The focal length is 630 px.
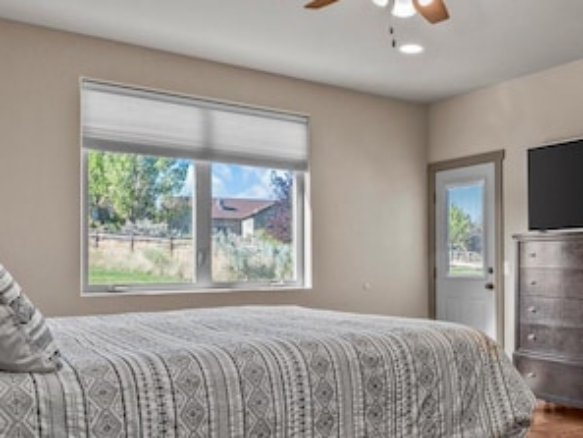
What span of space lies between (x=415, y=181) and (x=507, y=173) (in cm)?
102

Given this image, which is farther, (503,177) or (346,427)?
(503,177)

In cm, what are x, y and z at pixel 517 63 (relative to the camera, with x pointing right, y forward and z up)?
(175, 471, 120)

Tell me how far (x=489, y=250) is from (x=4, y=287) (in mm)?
4333

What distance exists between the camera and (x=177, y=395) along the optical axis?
1.74m

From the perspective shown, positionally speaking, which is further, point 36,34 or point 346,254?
point 346,254

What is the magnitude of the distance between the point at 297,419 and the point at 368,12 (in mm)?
2787

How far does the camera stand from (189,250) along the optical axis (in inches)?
195

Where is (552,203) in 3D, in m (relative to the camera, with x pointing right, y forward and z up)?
(2.02, 4.62, 0.13)

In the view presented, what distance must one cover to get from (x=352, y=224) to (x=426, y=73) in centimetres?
143

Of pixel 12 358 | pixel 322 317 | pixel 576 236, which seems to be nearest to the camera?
pixel 12 358

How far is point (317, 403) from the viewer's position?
1922 mm

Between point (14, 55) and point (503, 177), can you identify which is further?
point (503, 177)

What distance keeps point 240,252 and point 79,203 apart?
4.00 feet

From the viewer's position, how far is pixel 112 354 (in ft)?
6.20

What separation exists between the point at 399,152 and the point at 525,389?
380 cm

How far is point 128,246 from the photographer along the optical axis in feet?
15.6

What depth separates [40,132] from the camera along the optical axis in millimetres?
4450

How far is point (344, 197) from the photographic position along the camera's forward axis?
18.2 feet

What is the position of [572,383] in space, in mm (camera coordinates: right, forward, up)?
(1927, 4014, -1135)

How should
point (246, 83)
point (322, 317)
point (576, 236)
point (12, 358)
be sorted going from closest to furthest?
point (12, 358), point (322, 317), point (576, 236), point (246, 83)

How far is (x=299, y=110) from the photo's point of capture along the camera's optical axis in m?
5.37

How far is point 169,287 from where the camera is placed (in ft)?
15.8
